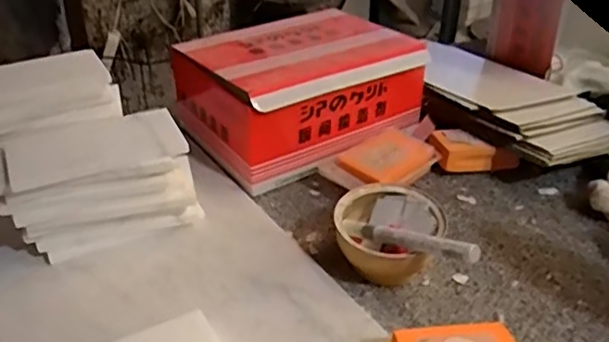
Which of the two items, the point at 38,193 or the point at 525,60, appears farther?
the point at 525,60

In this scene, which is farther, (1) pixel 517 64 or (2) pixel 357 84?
(1) pixel 517 64

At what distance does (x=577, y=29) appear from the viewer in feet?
3.21

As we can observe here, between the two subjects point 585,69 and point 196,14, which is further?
point 196,14

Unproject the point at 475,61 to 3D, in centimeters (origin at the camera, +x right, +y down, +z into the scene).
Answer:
(23.9, -15.2, 85.8)

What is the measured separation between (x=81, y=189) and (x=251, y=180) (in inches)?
7.09

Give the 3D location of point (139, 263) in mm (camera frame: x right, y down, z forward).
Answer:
(-149, 84, 558)

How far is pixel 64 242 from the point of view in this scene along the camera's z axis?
557mm

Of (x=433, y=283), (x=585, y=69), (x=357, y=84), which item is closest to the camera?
(x=433, y=283)

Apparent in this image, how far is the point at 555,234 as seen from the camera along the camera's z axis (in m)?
0.62

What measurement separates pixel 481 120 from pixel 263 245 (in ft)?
0.98

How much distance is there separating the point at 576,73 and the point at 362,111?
33.9 centimetres

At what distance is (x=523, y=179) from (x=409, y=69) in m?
0.18

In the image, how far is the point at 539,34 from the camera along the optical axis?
807mm

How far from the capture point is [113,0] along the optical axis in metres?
1.71

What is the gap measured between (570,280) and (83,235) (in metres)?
0.45

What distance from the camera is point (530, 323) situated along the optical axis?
0.52 m

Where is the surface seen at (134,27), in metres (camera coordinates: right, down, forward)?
(-0.509, -0.431, 1.856)

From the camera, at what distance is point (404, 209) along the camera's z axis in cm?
58.0

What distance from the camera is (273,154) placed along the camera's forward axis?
2.142 ft

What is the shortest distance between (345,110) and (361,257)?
0.20 metres

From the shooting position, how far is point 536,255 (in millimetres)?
595

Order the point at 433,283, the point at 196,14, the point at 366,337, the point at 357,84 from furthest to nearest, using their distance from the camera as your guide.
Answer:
the point at 196,14 > the point at 357,84 > the point at 433,283 > the point at 366,337
